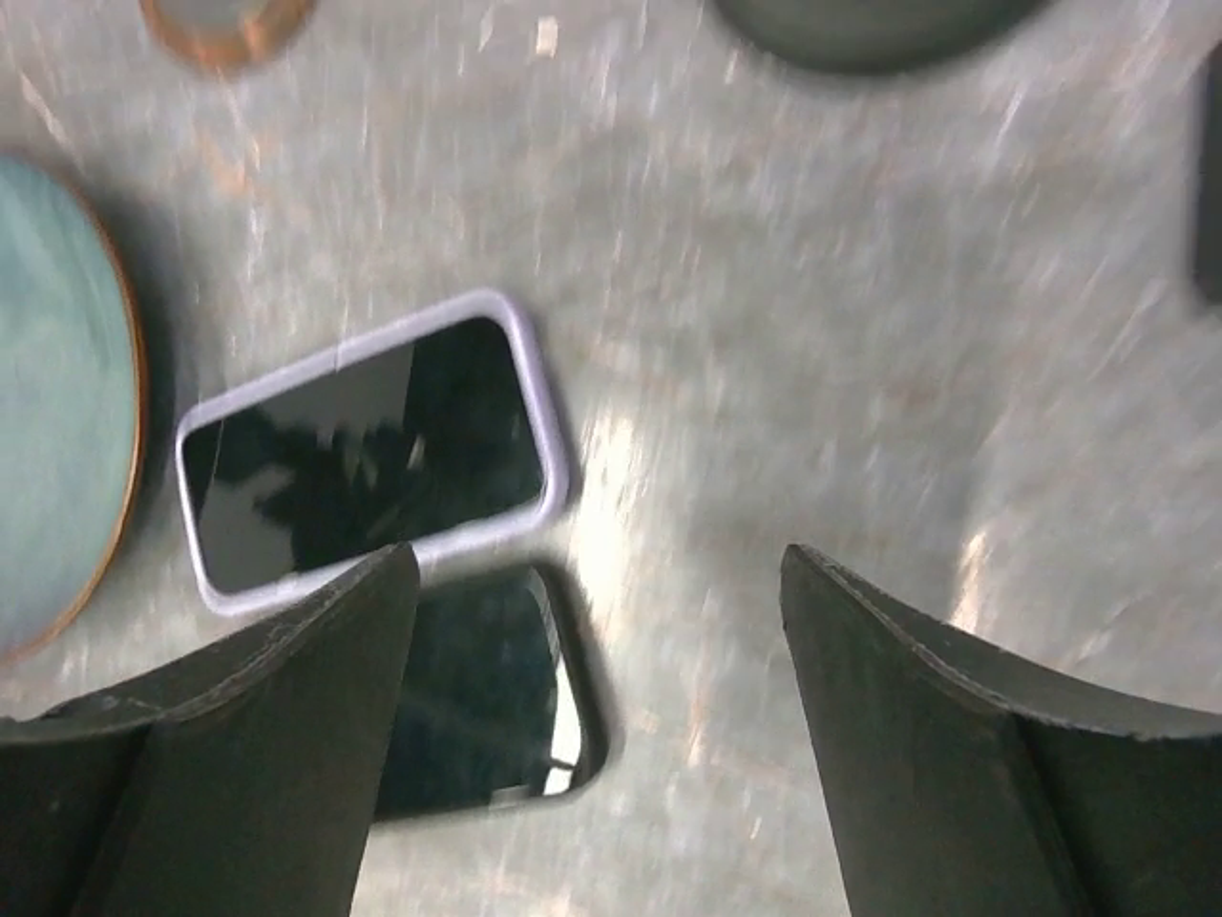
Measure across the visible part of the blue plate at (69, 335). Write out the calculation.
Real span ≈ 16.0 cm
Edges: (72, 193), (72, 618)
Span in pixels = 618 - 193 = 425 px
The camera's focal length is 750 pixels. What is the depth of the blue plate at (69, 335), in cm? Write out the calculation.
Distance from the camera = focal length × real span / span in pixels = 750 × 16.0 / 425 = 28.2 cm
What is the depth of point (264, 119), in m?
0.281
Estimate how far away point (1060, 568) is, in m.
0.194
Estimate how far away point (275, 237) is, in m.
0.279
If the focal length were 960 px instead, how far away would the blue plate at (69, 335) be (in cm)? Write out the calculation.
Distance from the camera = focal length × real span / span in pixels = 960 × 16.0 / 425 = 36.1 cm
